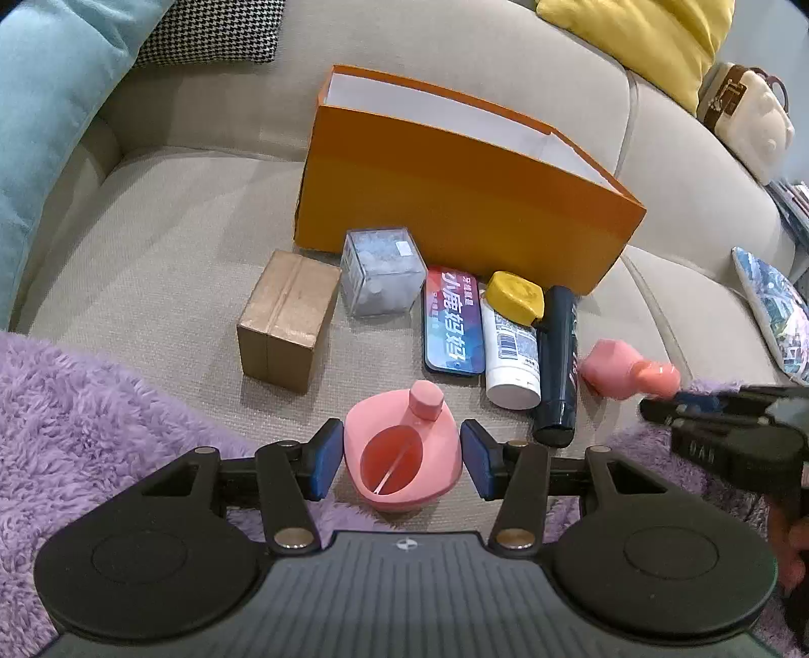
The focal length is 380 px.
Q: For someone facing the lens head-on, which arm, left or right, could reach the dark tube without crossing their body?
A: Left.
Q: In a selfie-style mirrored version of this photo, is the dark tube on the left side?
A: Yes.
Q: Reading the image from its top edge downward, does the pink bottle at pixel [401, 455] come before the blue-red pack?
A: No.
Q: Suppose the brown cardboard box at pixel [287, 318] and the open orange box at pixel [455, 187] traded containers that were each made to measure. Which would end up with spare room, the open orange box at pixel [455, 187] or the brown cardboard box at pixel [287, 318]?
A: The brown cardboard box.
Q: Suppose a sound pulse were emitted from the camera. Which would it hit later, the yellow cap at pixel [515, 297] or the pink bottle at pixel [401, 455]?
A: The yellow cap.
Q: Which would take less wrapping paper to cover completely, the open orange box at pixel [455, 187] or the brown cardboard box at pixel [287, 318]?
A: The brown cardboard box.
